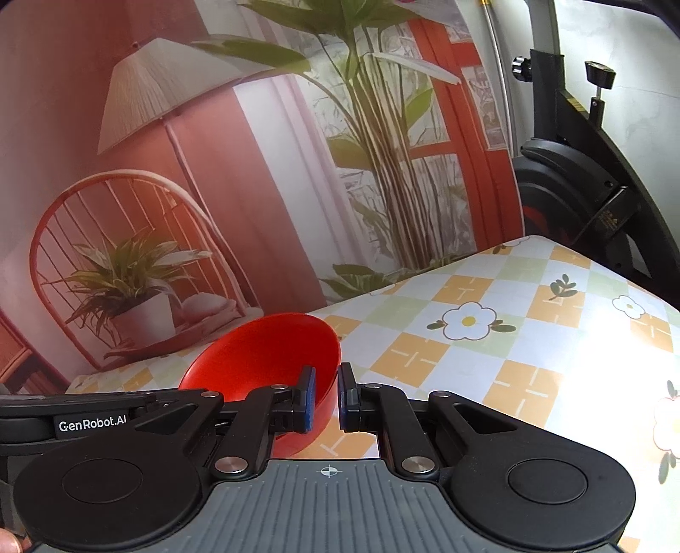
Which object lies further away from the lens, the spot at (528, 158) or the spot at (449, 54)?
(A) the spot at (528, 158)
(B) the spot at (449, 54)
A
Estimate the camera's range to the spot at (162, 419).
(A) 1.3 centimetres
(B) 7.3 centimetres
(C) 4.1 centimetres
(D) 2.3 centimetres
B
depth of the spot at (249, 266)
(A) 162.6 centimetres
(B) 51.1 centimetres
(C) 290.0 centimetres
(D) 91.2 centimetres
B
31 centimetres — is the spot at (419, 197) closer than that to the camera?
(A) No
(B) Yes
A
